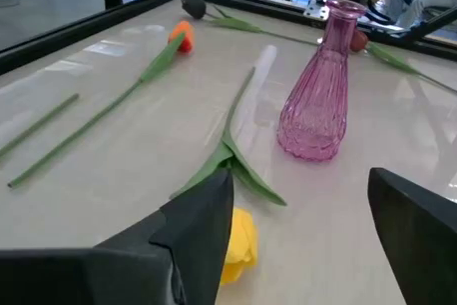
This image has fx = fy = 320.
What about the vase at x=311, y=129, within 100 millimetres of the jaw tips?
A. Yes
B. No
B.
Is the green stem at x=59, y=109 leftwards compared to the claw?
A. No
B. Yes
B.
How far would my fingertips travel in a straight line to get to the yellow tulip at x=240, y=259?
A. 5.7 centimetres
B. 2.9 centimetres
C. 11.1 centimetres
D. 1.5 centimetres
C.
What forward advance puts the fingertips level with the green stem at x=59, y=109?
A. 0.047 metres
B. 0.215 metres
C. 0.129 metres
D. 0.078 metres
B.
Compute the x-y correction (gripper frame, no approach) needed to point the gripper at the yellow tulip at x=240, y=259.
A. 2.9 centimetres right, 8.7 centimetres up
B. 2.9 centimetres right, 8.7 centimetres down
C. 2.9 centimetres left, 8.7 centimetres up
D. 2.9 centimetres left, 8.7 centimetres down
D.
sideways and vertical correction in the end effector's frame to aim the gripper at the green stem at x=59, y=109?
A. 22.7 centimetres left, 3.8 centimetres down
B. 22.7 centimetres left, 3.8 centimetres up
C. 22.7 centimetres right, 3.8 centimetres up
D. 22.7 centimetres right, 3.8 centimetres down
A.
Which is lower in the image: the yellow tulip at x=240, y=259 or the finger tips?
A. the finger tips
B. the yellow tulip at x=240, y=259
B.
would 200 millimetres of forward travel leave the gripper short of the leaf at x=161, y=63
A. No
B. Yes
B.
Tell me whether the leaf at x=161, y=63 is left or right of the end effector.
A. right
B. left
B.
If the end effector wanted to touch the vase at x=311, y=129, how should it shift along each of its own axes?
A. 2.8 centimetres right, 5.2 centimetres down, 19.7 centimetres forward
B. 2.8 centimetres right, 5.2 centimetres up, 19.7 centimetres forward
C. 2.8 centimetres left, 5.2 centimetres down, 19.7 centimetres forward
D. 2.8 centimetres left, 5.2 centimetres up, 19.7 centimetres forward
A.
